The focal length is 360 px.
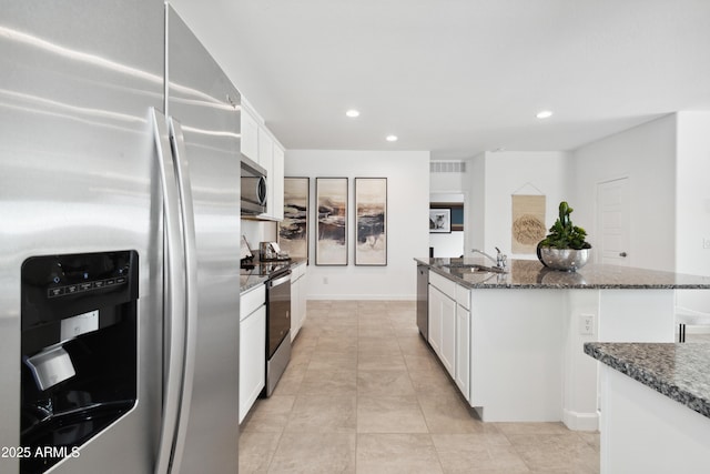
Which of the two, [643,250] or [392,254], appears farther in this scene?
[392,254]

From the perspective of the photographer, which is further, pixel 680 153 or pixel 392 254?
pixel 392 254

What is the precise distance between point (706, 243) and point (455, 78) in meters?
3.87

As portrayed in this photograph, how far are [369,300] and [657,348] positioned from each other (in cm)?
560

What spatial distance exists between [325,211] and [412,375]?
3.84 m

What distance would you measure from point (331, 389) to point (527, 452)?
1387 mm

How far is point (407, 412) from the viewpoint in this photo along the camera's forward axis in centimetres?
241

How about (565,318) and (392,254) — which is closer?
(565,318)

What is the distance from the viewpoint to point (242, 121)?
3014 millimetres

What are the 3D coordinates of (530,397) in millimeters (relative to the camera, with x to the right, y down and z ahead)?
(1128, 1032, 2305)

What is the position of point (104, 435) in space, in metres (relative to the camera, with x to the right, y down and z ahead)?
(-0.43, 0.34, 0.62)

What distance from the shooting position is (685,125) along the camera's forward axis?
4.45 meters

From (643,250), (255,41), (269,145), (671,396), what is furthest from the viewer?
(643,250)

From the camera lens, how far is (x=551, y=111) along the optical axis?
4414mm

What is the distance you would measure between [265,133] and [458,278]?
2.61 meters

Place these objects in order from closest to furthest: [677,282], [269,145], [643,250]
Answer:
[677,282], [269,145], [643,250]

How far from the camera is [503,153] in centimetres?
670

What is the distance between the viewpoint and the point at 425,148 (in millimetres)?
6273

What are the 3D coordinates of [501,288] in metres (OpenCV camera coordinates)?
(0.89, 0.31, 2.18)

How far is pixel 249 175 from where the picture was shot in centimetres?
298

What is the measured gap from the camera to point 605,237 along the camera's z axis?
5.85m

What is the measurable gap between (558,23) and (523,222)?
4.64 m

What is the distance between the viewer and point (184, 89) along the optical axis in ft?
2.88
